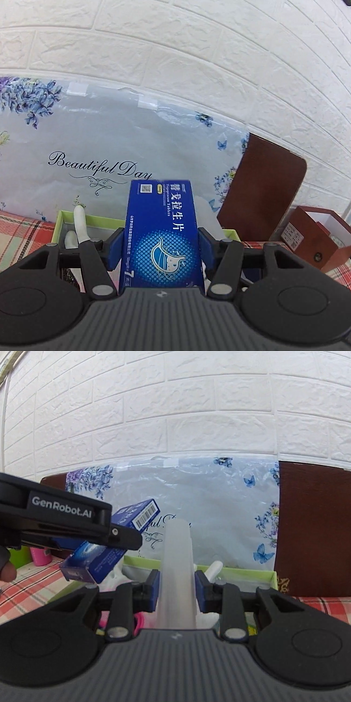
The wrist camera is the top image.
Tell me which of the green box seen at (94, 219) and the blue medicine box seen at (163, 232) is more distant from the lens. the green box
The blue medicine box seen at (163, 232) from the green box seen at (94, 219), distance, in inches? 6.1 inches
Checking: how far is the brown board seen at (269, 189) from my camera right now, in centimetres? 40.6 centimetres
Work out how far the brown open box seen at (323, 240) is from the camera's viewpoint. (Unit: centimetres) 37.3 centimetres
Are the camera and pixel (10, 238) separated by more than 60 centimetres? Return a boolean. false
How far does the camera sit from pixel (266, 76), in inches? 12.3 inches
